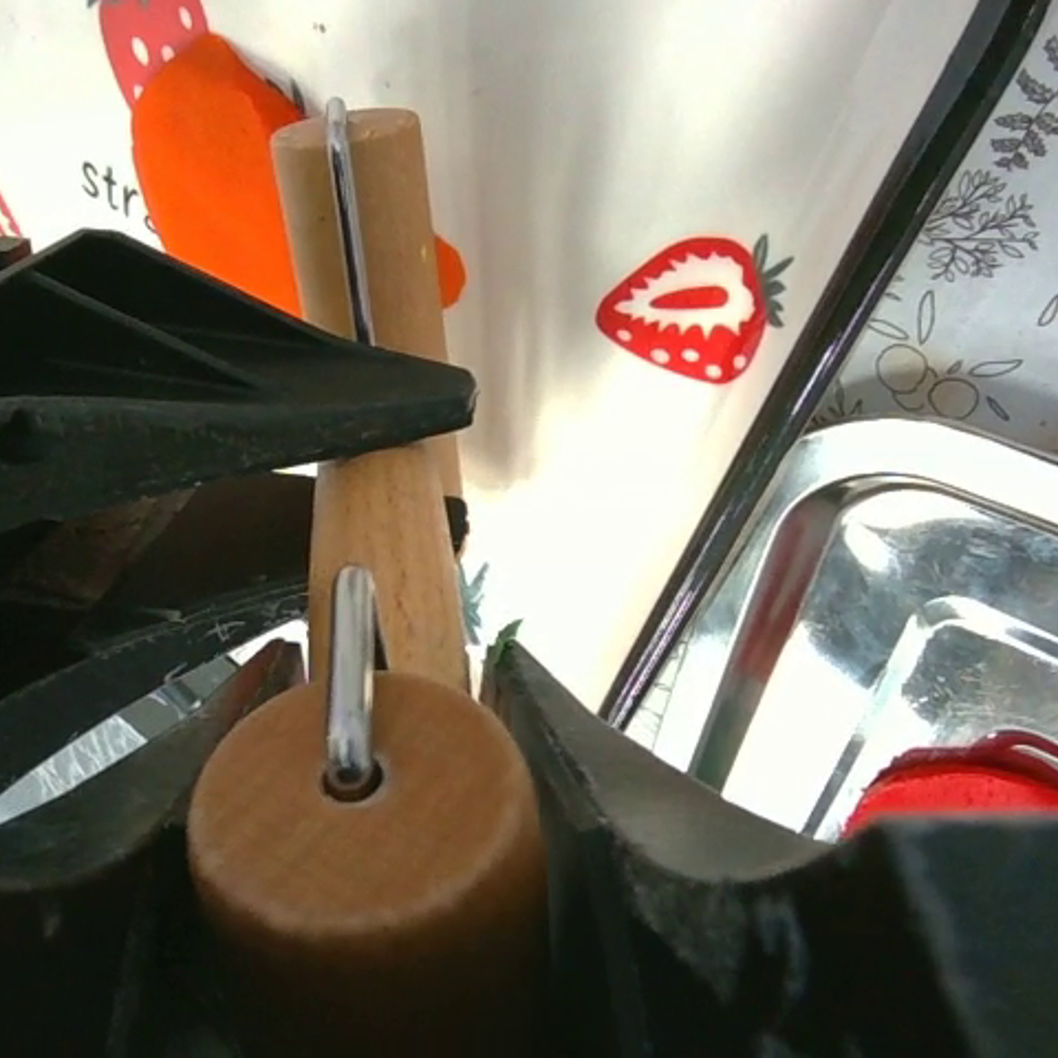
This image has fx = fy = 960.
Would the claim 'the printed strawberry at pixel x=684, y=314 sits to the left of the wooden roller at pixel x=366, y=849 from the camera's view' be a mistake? Yes.
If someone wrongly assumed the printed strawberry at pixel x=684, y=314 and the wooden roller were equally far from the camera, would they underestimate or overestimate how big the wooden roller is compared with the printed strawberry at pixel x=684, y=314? Overestimate.
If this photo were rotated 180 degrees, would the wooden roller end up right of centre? Yes.
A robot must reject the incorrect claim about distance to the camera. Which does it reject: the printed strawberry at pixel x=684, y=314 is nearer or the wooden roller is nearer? The printed strawberry is nearer.
